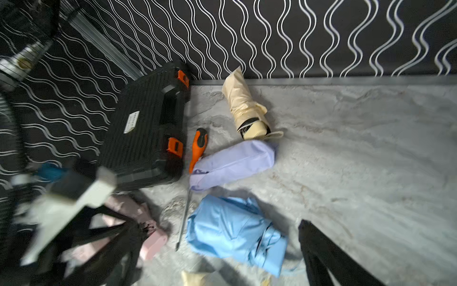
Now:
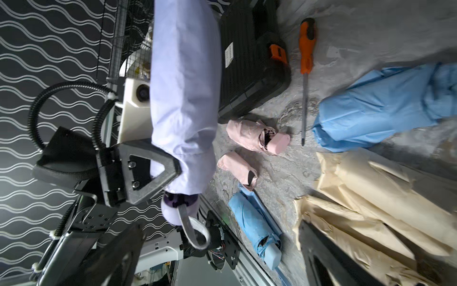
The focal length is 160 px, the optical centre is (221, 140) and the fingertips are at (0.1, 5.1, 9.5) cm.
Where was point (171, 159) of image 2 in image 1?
out of view
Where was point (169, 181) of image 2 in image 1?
out of view
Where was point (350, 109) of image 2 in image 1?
[215, 225]
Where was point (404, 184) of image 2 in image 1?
out of view
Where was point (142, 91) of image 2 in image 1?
out of view
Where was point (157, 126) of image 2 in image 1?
out of view
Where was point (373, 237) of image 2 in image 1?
out of view
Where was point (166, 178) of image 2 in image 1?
out of view
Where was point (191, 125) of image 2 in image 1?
out of view
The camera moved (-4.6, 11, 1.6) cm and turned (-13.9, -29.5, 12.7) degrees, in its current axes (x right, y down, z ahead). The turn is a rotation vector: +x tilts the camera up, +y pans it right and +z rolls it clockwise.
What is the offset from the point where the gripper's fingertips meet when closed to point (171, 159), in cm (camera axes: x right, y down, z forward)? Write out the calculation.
Match in image 1: out of view, so can't triangulate
Estimated depth ≈ 14.3 cm
Right of the camera = (x - centre x) × depth / focal length = (171 - 221) × 14.3 / 160 = -4.5 cm
Down from the camera = (y - centre y) × depth / focal length = (159 - 140) × 14.3 / 160 = 1.7 cm
Offset = (right, down, depth) - fingertips = (-4.5, 1.7, 14.3) - (0.1, 5.1, 9.5) = (-4.6, -3.4, 4.8) cm
Would the fingertips close on that exact spot? no
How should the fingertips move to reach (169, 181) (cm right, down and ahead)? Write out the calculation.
Match in image 1: out of view, so can't triangulate
Estimated depth ≈ 15.3 cm
Right of the camera ≈ -5.0 cm
Down from the camera ≈ 3.7 cm
Offset = (right, down, depth) - fingertips = (-5.0, 3.7, 15.3) - (0.1, 5.1, 9.5) = (-5.1, -1.4, 5.8) cm
Would the fingertips close on that exact spot? no
